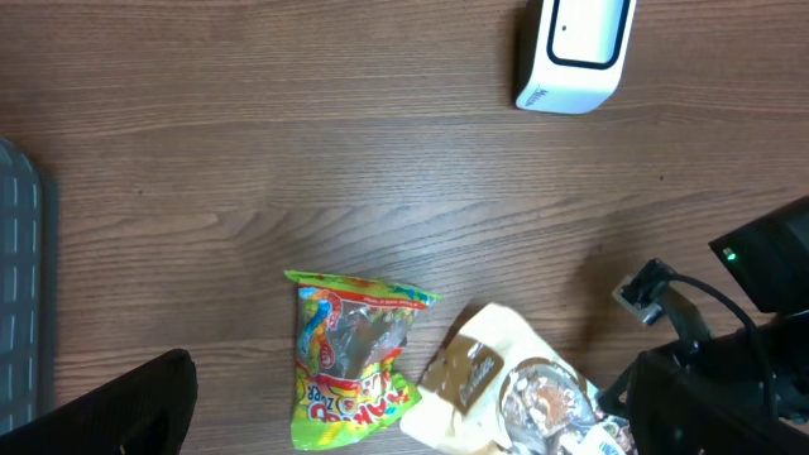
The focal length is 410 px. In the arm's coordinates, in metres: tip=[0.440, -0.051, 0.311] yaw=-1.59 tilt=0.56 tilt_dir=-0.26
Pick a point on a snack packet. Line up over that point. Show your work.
Snack packet: pixel (358, 311)
Where the gripper would land: (359, 290)
Gap right in the image ≈ -0.001 m
Gap up in the image ≈ -0.018 m
Image right, in the arm's axes = (cos(yaw), sin(yaw)) = (cos(-1.59), sin(-1.59)) = (-0.019, -1.000)
Image up, in the arm's axes = (-sin(yaw), cos(yaw)) = (1.000, -0.019)
Move = gap right × image right + gap up × image up = -0.001 × (-0.019, -1.000) + (-0.018) × (1.000, -0.019) = (-0.018, 0.001) m
Goal = tip + move = (0.440, -0.051) + (-0.018, 0.001) = (0.422, -0.050) m
Length of the move = √((-0.018)² + 0.001²) = 0.018 m
Lined up before moving (within 0.02 m)? 0.018 < 0.02, so yes
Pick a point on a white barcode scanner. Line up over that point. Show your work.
White barcode scanner: pixel (574, 33)
Where the gripper would land: (359, 290)
Gap right in the image ≈ 0.191 m
Gap up in the image ≈ 0.238 m
Image right, in the arm's axes = (cos(yaw), sin(yaw)) = (cos(-1.59), sin(-1.59)) = (-0.019, -1.000)
Image up, in the arm's axes = (-sin(yaw), cos(yaw)) = (1.000, -0.019)
Move = gap right × image right + gap up × image up = 0.191 × (-0.019, -1.000) + 0.238 × (1.000, -0.019) = (0.234, -0.196) m
Goal = tip + move = (0.440, -0.051) + (0.234, -0.196) = (0.674, -0.247) m
Length of the move = √(0.234² + (-0.196)²) = 0.305 m
Lined up before moving (within 0.02 m)? 0.305 ≥ 0.02, so no
